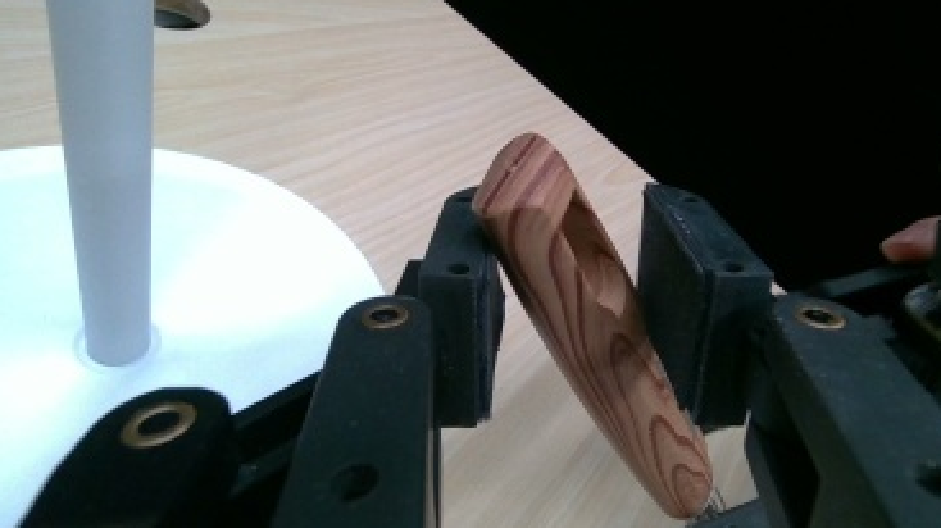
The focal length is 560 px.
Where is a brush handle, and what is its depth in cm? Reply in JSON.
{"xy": [567, 275], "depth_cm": 9.5}
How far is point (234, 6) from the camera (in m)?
0.39
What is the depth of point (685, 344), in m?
0.09
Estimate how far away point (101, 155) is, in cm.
14.2
